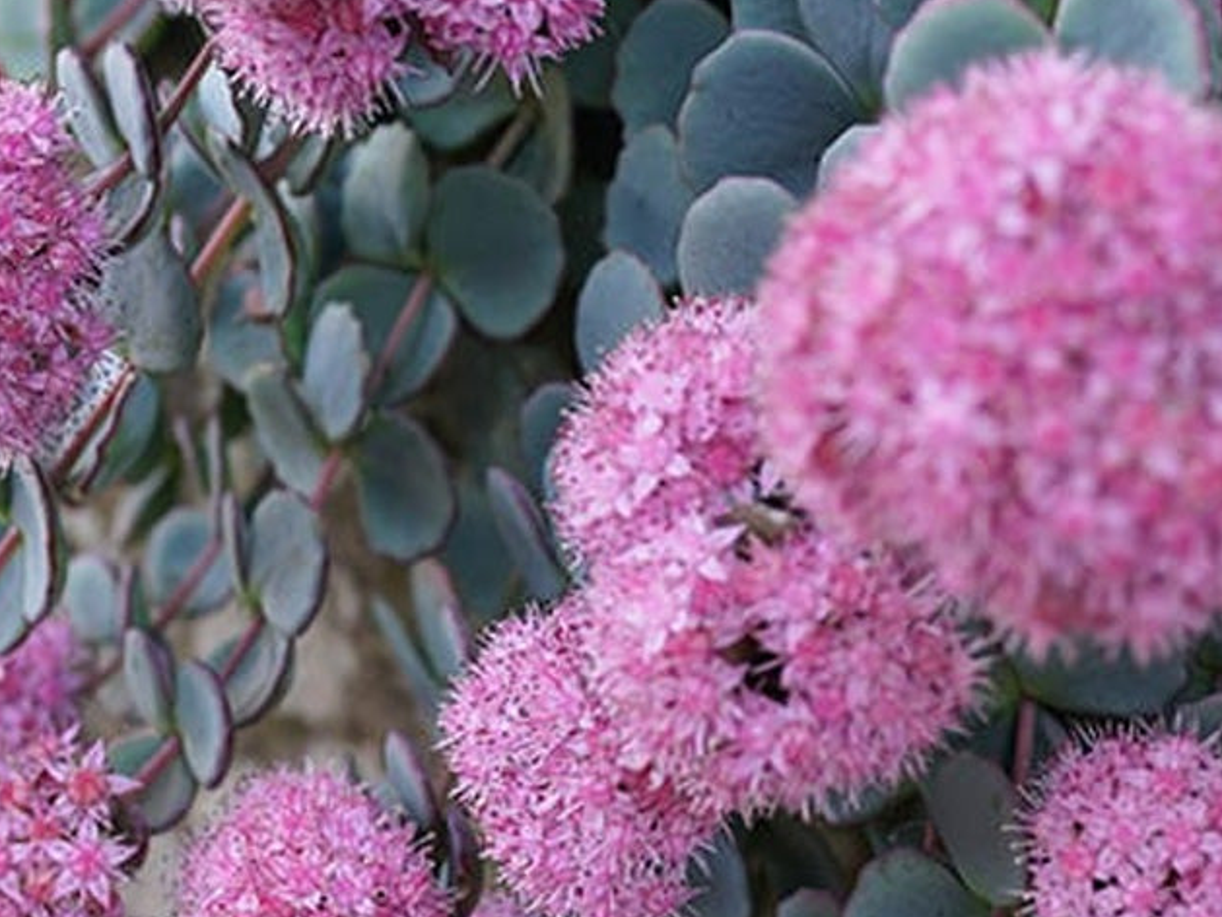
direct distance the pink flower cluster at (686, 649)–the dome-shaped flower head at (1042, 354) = 0.050 metres
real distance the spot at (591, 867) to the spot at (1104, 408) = 0.088 metres
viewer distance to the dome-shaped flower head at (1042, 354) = 0.276 metres
